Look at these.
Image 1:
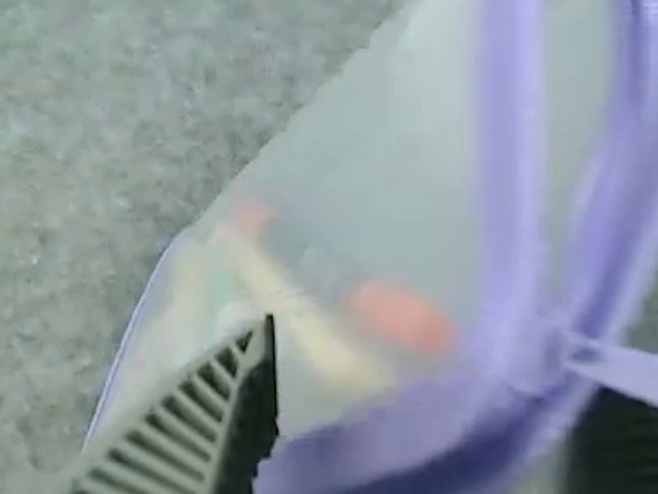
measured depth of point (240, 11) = 383 mm
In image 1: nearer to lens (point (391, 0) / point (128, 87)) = Point (128, 87)
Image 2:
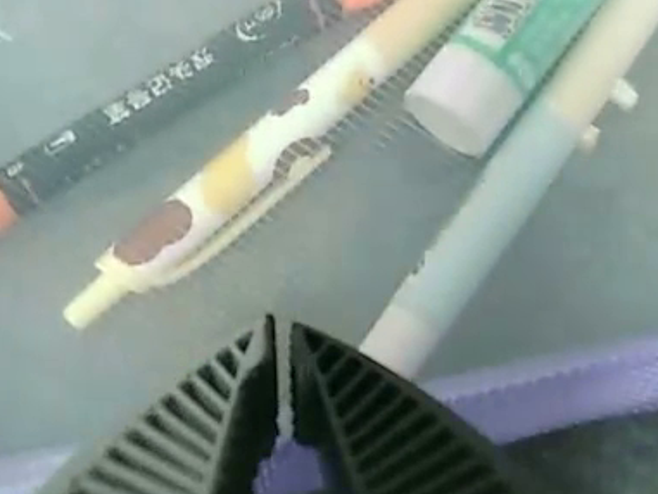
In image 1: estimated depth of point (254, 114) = 354 mm
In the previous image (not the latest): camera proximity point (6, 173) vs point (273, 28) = Point (6, 173)
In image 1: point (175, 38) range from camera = 365 mm
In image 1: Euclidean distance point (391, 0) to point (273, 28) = 71 mm
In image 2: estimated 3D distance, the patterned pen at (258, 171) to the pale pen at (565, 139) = 65 mm
